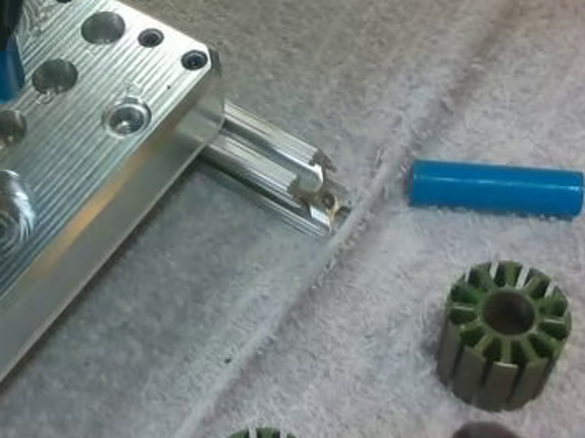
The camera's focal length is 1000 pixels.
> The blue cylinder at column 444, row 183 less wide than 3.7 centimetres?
Yes
